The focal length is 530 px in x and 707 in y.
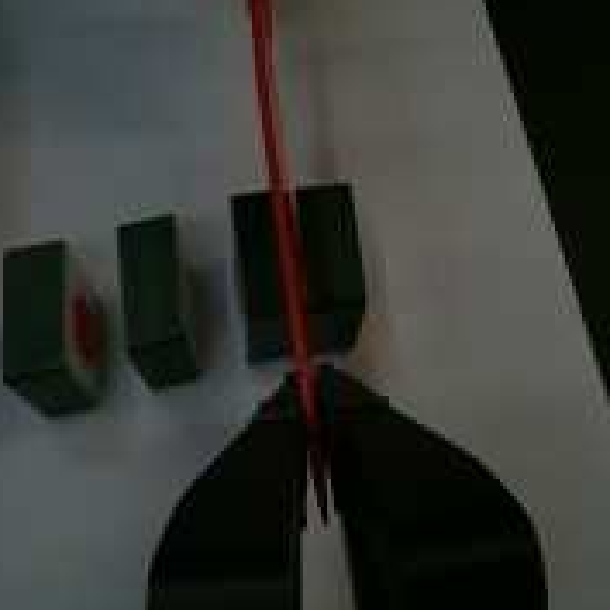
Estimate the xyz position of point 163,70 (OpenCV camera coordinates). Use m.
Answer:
(-0.062, -0.078, 0.236)

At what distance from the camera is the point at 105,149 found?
0.223 metres

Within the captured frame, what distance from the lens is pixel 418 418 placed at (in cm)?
18.6

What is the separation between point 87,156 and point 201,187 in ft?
0.163

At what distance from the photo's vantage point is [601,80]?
0.233m

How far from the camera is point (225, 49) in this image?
240mm

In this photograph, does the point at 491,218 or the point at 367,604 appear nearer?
the point at 367,604

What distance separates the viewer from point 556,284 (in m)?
0.202

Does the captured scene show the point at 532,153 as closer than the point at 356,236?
No

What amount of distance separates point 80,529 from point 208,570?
125mm

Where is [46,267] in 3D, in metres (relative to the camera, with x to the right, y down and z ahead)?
(-0.080, -0.009, 0.165)

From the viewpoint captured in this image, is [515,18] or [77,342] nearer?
[77,342]

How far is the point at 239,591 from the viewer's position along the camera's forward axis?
0.070 metres

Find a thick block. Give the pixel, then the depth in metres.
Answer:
(336, 263), 0.170 metres

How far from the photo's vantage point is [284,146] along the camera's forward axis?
0.732ft

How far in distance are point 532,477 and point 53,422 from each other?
0.167 m

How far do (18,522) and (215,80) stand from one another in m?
0.151

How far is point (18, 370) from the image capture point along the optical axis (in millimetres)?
155
